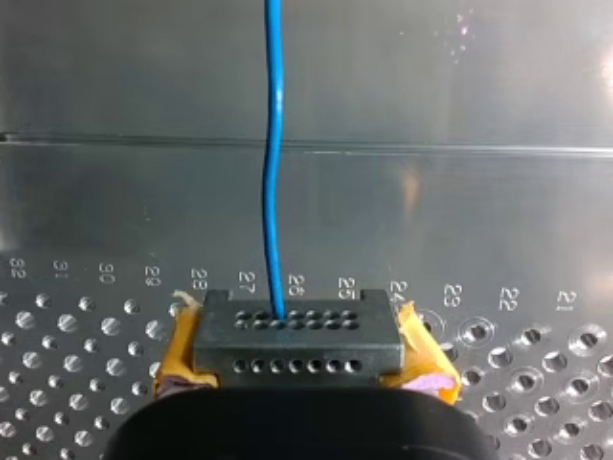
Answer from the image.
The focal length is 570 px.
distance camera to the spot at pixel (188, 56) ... 21 cm.
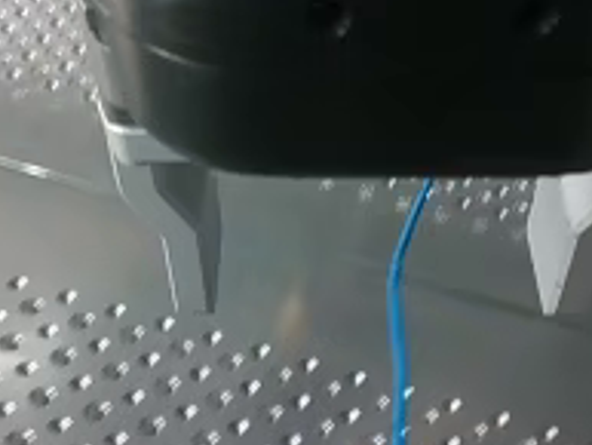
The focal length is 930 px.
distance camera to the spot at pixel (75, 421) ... 33 cm.
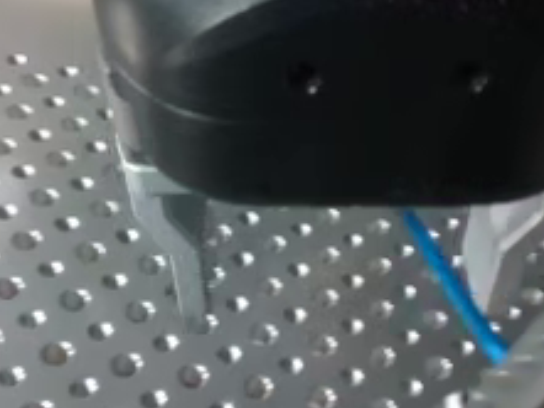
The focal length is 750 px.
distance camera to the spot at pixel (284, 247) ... 27 cm.
